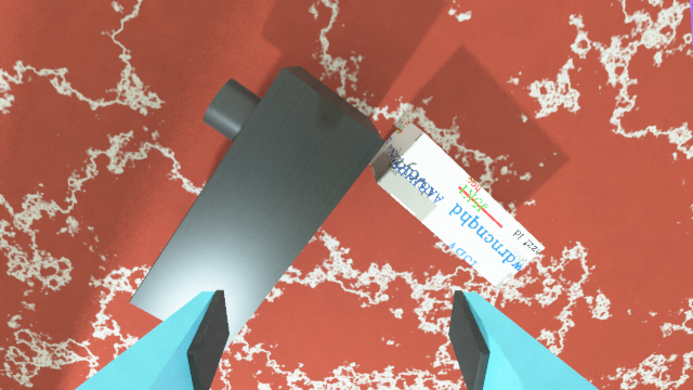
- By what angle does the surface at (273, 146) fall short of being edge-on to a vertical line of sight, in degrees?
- 90 deg
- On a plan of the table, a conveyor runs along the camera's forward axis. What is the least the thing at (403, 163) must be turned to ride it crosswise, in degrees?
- 42 deg
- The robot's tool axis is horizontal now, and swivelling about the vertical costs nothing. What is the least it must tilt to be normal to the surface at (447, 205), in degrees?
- 90 deg
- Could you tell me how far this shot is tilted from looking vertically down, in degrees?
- 19 deg
